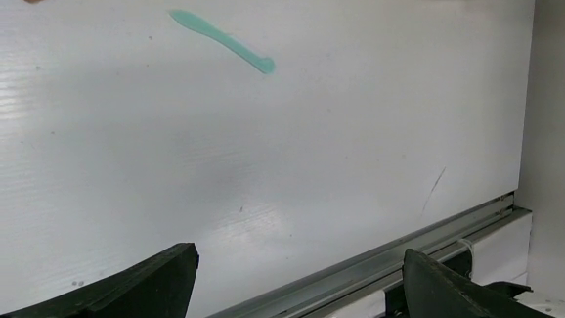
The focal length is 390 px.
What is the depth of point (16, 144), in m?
0.291
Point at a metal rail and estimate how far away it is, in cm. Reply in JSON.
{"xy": [342, 282], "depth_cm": 52.6}
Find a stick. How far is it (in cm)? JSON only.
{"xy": [222, 40], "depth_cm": 35.7}
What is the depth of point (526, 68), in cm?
64.3
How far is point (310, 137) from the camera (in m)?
0.437
